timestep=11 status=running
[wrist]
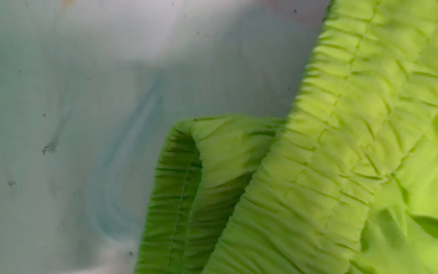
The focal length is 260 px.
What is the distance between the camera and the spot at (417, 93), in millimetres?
about 87mm

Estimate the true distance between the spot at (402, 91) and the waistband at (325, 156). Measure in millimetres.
about 34mm

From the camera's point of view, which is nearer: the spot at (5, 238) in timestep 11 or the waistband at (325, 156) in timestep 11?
the waistband at (325, 156) in timestep 11

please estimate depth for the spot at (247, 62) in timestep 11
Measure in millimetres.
about 126mm

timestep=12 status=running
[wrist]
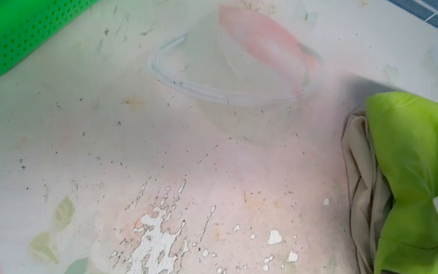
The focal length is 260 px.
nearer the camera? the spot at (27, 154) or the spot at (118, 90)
the spot at (27, 154)

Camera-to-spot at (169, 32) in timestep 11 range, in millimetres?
about 123mm

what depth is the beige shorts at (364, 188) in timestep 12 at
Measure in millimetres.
about 371mm

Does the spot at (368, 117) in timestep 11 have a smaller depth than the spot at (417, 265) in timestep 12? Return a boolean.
true

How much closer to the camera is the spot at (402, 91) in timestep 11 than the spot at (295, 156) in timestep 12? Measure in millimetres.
279mm

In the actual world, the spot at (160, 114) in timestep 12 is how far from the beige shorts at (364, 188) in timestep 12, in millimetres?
about 308mm

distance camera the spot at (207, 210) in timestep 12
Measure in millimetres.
about 299mm

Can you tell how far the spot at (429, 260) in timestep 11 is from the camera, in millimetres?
about 105mm

